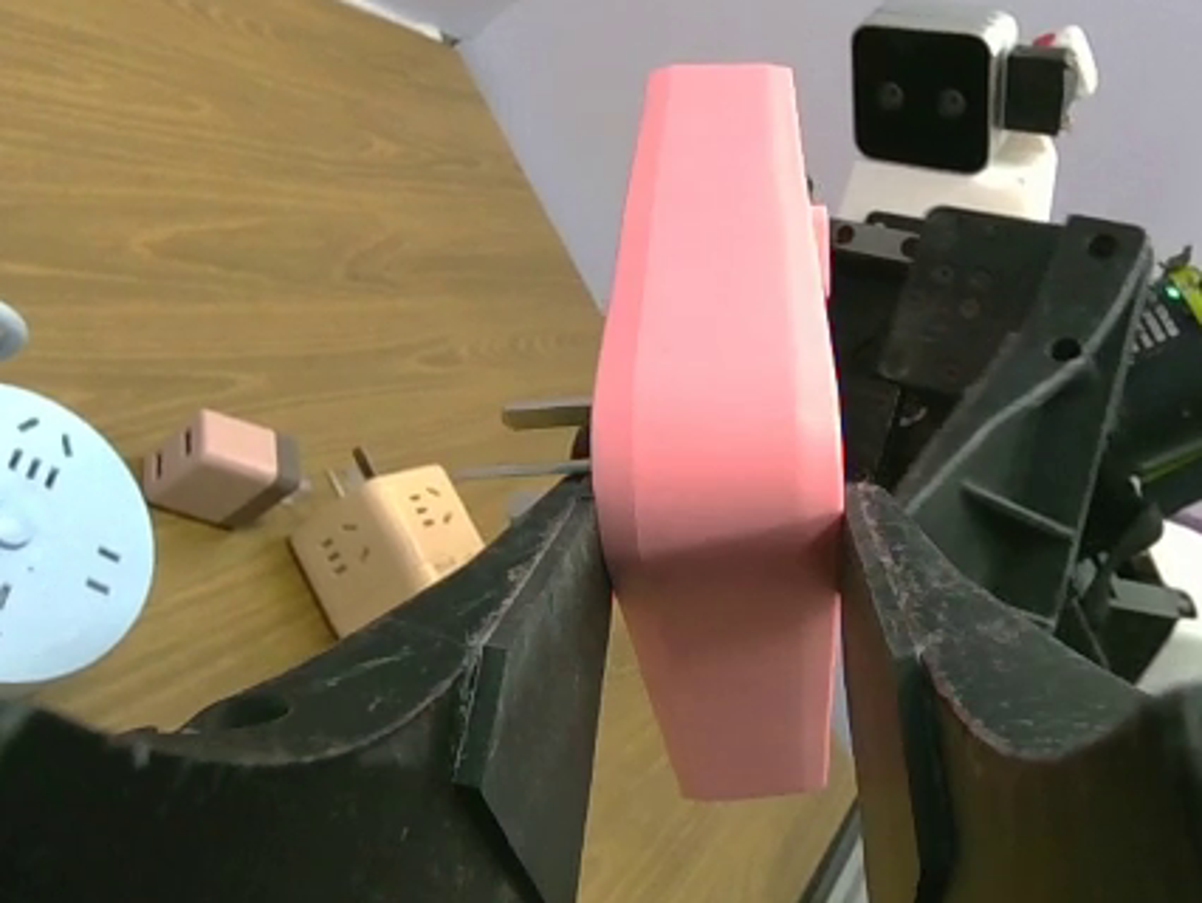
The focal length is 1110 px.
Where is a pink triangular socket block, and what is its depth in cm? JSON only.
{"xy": [715, 390], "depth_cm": 13.6}
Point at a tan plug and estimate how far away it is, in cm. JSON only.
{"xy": [402, 531], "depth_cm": 46.4}
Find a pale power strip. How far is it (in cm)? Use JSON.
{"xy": [7, 531], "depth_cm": 33.7}
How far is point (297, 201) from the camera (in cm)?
62.5
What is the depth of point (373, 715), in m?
0.07
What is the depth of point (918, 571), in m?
0.11
